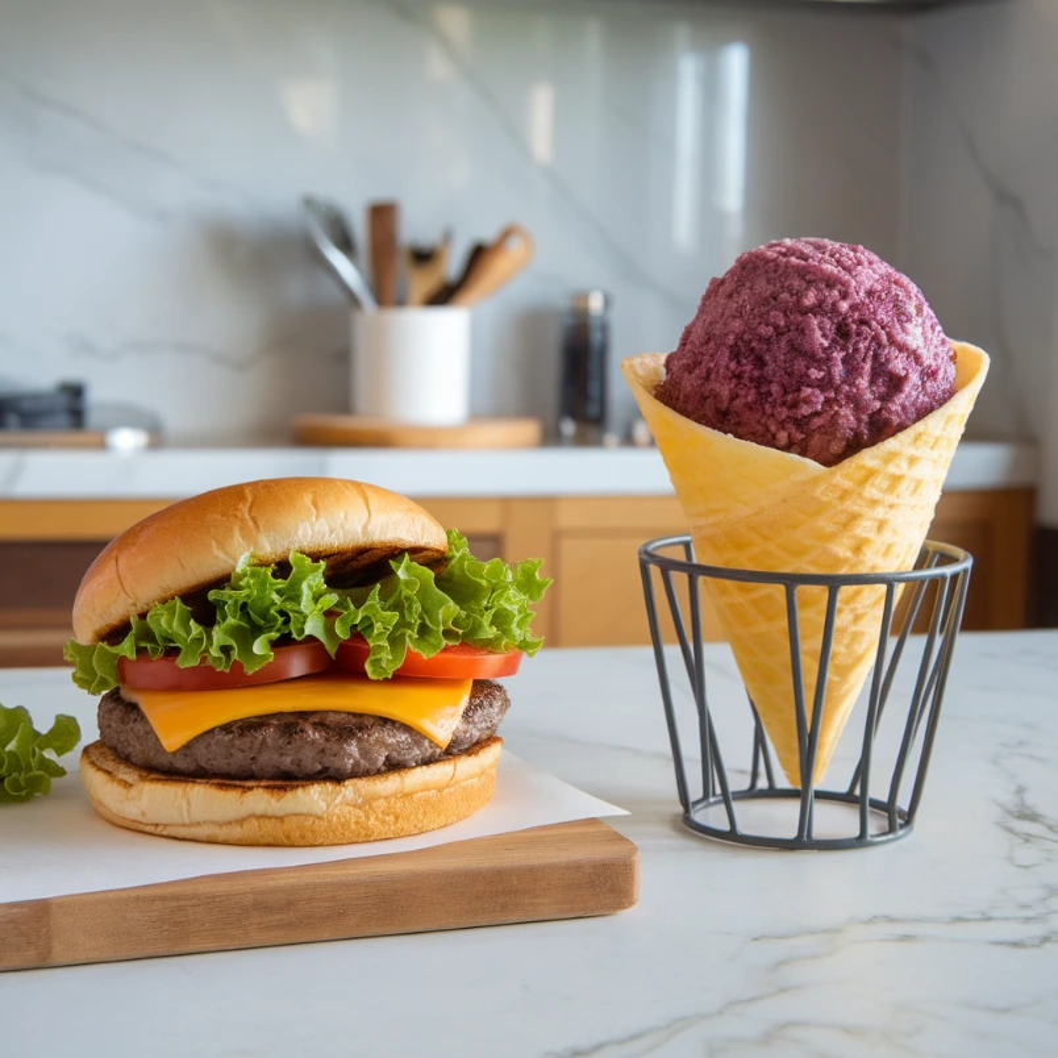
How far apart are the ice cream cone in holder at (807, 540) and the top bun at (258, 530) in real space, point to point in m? 0.140m
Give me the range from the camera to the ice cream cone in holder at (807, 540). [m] 0.523m
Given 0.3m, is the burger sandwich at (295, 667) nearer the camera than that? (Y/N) N
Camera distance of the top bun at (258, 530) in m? 0.527m
